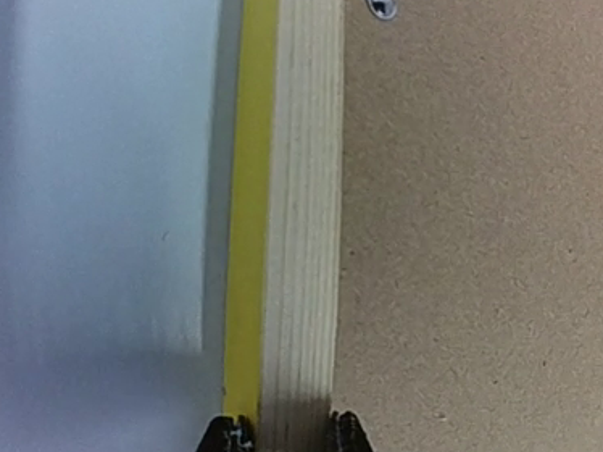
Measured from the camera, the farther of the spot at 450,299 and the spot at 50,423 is the spot at 450,299.
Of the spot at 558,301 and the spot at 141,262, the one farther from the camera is the spot at 558,301.
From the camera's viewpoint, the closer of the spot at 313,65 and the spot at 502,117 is the spot at 313,65.
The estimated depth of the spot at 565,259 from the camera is 139 mm.
